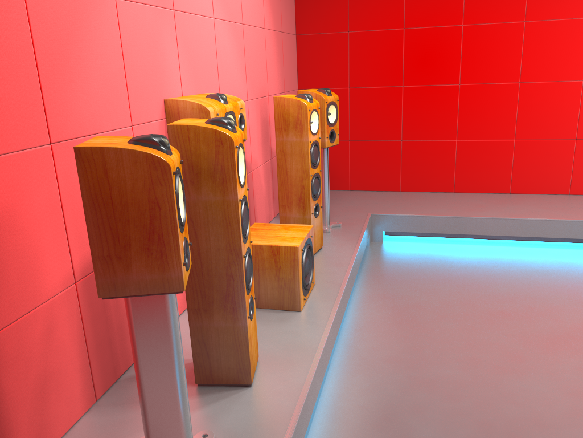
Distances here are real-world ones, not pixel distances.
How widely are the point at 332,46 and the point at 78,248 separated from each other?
3554mm

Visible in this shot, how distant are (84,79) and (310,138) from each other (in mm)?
1572

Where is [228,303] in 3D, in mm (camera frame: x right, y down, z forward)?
(-238, 318, 1911)

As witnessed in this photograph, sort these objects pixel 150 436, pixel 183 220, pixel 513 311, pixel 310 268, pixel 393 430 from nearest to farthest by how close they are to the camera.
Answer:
pixel 183 220, pixel 150 436, pixel 393 430, pixel 310 268, pixel 513 311

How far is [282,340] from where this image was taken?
2349 millimetres

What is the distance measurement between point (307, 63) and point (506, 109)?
6.13 ft

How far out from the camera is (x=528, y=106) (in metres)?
4.46

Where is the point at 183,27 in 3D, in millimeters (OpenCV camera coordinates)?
(-548, -969, 2553)

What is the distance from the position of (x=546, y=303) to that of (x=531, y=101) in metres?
2.10

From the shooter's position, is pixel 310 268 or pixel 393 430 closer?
pixel 393 430

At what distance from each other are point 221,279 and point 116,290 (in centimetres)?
58

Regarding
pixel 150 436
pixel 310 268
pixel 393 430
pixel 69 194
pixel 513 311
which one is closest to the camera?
pixel 150 436

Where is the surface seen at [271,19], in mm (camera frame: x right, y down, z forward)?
(-156, -1584, 4008)

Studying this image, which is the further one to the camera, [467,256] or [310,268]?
[467,256]

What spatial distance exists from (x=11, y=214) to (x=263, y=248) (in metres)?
1.26

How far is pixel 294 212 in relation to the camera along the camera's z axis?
331 centimetres

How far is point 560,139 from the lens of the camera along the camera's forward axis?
4470mm

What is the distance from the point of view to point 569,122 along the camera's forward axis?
14.5ft

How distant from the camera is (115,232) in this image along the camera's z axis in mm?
1303

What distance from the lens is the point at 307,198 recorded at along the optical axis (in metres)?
3.24

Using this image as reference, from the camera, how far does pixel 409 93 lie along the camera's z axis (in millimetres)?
4672

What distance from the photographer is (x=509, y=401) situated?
7.38 ft
